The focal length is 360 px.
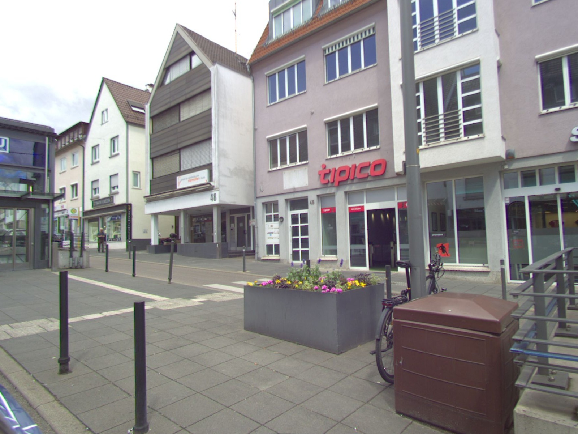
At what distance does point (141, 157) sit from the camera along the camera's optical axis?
27223mm

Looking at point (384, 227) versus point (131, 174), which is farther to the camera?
point (131, 174)

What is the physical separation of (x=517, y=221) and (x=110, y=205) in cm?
2650

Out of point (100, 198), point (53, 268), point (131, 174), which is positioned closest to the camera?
point (53, 268)

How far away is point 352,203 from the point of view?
14.0 meters

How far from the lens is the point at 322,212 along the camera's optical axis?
48.8 ft

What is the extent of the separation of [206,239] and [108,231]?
30.2 feet

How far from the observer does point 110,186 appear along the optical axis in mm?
28042

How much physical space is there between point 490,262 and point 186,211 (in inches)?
651

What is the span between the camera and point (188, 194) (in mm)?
21008

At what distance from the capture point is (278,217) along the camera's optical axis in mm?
17943

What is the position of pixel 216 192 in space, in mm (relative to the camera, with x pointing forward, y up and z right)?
(19103, 1258, -3867)

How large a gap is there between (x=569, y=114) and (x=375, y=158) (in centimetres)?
554

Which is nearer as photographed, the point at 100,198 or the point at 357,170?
the point at 357,170

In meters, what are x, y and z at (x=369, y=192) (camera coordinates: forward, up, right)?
(13.47, 0.87, 3.00)

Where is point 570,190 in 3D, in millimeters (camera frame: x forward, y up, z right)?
(9708, 686, 7543)

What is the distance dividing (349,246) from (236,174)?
8.76 m

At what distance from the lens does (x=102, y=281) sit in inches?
404

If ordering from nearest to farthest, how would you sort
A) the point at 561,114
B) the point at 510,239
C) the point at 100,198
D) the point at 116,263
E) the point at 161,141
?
the point at 561,114
the point at 510,239
the point at 116,263
the point at 161,141
the point at 100,198

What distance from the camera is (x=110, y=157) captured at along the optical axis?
2822 centimetres

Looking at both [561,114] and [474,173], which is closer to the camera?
[561,114]

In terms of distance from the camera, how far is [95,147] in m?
30.1

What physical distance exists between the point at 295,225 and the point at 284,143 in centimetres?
501
